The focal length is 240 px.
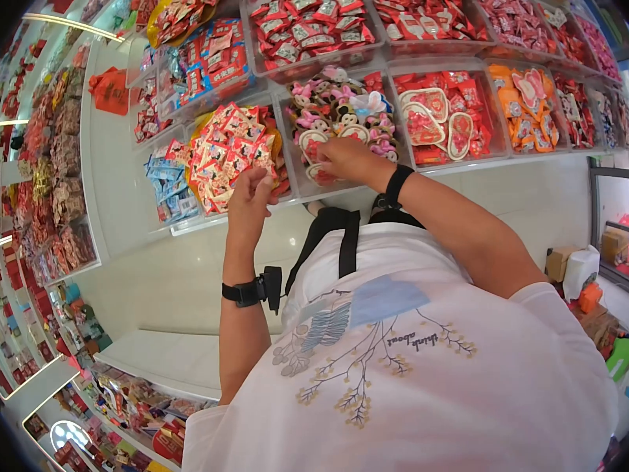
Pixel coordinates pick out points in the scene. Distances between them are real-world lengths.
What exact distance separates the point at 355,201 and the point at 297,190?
3.561 feet

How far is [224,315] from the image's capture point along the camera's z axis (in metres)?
0.346

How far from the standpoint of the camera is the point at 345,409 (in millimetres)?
132

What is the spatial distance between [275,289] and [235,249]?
0.312 ft

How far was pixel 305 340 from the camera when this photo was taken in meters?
0.205

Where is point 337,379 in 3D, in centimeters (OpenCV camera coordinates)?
(1.6, 10.2, 15.0)

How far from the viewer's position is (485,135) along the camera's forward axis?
436mm

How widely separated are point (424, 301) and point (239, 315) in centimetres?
26.9

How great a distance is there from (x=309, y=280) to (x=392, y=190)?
0.184m

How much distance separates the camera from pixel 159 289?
6.310 ft

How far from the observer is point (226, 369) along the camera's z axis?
1.082 feet

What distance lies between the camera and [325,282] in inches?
13.63

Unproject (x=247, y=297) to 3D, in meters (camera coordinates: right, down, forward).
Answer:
(-0.103, 0.094, 0.355)

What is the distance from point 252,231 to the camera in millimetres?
360

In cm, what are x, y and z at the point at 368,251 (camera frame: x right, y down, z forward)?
(7.7, 2.2, 34.0)

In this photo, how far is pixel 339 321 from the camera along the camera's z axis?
8.26 inches
